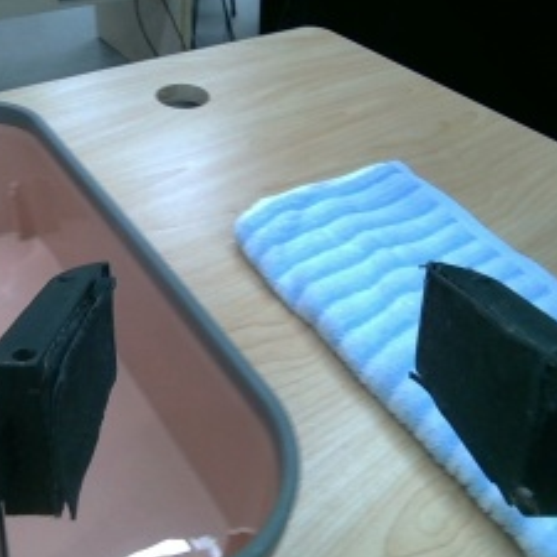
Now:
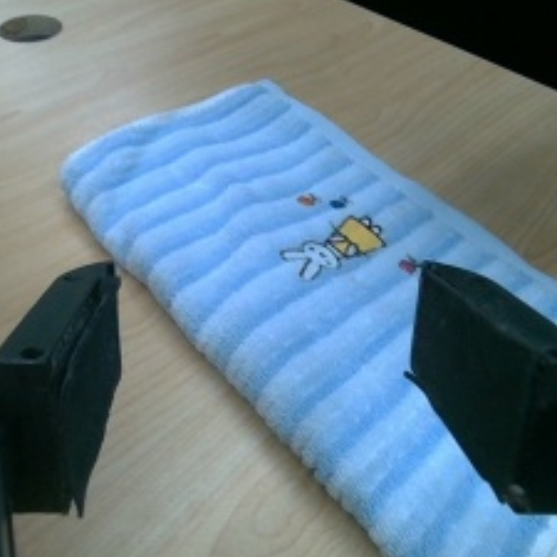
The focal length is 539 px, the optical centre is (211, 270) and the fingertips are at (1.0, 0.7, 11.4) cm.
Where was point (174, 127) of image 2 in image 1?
[324, 195]
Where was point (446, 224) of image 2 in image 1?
out of view
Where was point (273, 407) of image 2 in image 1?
[433, 432]
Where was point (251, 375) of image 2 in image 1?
[414, 405]
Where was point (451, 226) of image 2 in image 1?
out of view
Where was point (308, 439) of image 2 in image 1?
[465, 459]
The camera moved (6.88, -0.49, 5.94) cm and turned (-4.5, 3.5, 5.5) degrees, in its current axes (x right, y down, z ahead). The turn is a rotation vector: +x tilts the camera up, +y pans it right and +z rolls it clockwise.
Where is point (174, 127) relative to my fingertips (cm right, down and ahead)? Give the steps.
Same point in image 1: (324, 195)
Lens distortion: small
Without the rotation = (324, 195) rotated by (4.5, -3.5, -5.5) degrees = (282, 143)
Parallax in x = 282 − 174 = 108 px
Pixels from centre = 282 − 211 = 71 px
Depth = (focal length × move right − pixels from centre × move ahead) / parallax = (539 × 6.88 − 71 × 5.94) / 108 = (3708.32 − 421.74) / 108 = 3286.58 / 108 = 30.4 cm
Right of the camera = (x − centre x) × depth / focal length = (174 − 211) × 30.4 / 539 = -2.1 cm
Down from the camera = (y − centre y) × depth / focal length = (127 − 270) × 30.4 / 539 = -8.1 cm
From the fingertips = (right, down, depth) − fingertips = (-2.1, -8.1, 30.4) − (1.0, 0.7, 11.4) = (-3.1, -8.8, 19.0) cm
Is that point where the fingertips would close? no
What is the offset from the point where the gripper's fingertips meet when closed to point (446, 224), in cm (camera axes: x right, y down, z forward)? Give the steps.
Same point in image 1: out of view, so can't triangulate
Estimated depth ≈ 26.5 cm
Right of the camera ≈ 11.7 cm
Down from the camera ≈ -2.3 cm
From the fingertips = (right, down, depth) − fingertips = (11.7, -2.3, 26.5) − (1.0, 0.7, 11.4) = (10.7, -3.0, 15.1) cm
Is that point where the fingertips would close? no
